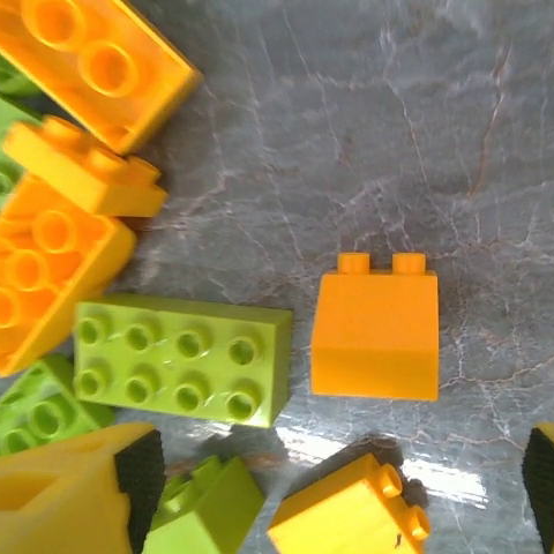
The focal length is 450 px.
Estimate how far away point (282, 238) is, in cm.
14.3
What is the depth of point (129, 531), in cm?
8.1
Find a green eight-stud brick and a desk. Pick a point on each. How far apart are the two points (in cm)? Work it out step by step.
Green eight-stud brick: at (181, 358), depth ≈ 13.0 cm
Desk: at (545, 139), depth ≈ 12.7 cm
Gap across the image ≈ 12.1 cm
Depth gap = 13.0 - 12.7 = 0.3 cm
Distance = sqrt(gap across the image^2 + depth gap^2) = sqrt(12.1^2 + 0.3^2) = 12.1 cm
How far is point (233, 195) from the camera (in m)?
0.14
